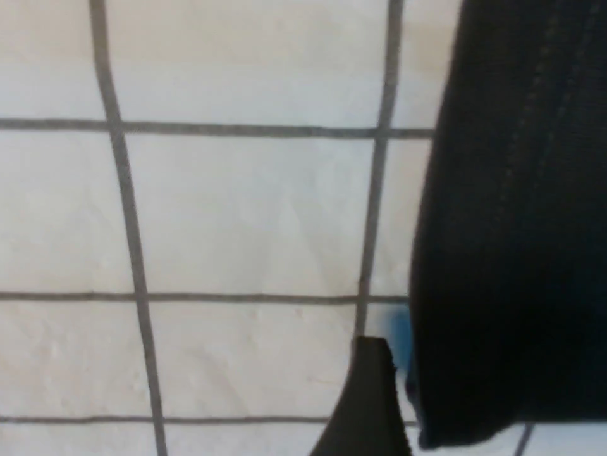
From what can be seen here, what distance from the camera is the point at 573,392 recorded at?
0.143 metres

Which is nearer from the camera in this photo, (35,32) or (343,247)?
(35,32)

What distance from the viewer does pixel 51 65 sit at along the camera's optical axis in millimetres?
101

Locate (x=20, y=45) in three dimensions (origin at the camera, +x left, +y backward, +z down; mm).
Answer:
(48, -99, -31)

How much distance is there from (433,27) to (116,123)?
59 millimetres

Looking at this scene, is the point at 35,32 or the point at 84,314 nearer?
the point at 35,32

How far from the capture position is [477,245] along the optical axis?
4.73 inches

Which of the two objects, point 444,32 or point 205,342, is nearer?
point 444,32

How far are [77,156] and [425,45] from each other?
0.068 m

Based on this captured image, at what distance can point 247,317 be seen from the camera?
0.430 ft

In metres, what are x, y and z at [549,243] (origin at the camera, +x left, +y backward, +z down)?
(-0.051, -0.120, 0.003)

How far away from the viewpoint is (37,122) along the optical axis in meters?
0.106

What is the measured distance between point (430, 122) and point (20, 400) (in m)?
0.119

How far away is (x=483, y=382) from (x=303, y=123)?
0.080m

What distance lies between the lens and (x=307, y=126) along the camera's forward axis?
0.107 meters

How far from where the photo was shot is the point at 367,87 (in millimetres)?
104

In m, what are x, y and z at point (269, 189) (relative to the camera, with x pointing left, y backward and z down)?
(0.007, -0.114, -0.008)

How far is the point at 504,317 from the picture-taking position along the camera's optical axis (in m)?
0.130

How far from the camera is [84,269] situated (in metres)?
0.123

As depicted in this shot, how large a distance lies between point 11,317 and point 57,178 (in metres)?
0.039
